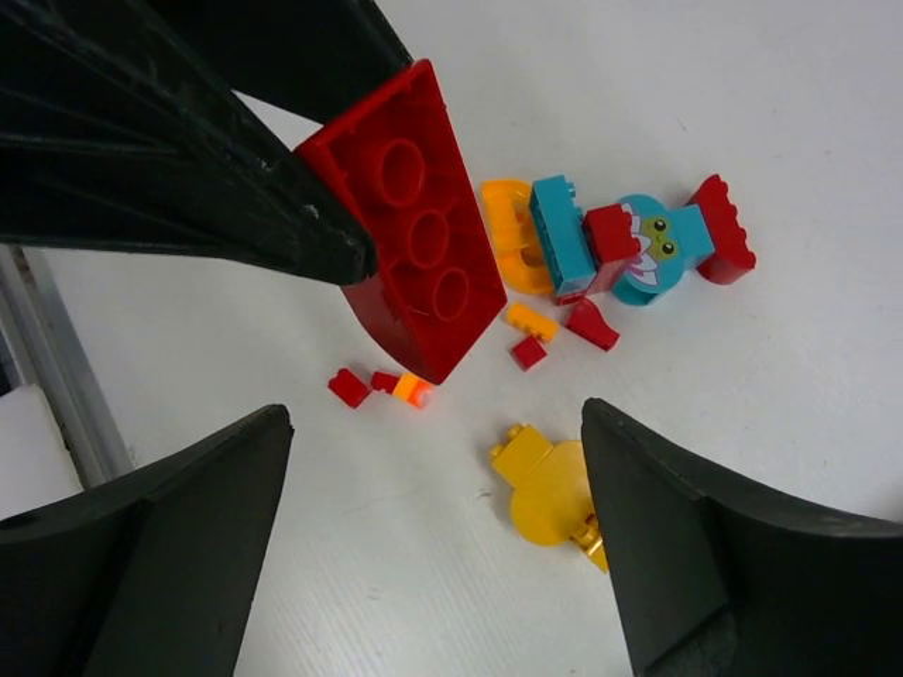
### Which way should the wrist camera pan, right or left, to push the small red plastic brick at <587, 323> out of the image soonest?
Left

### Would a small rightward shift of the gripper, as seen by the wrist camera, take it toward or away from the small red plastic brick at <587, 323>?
Toward

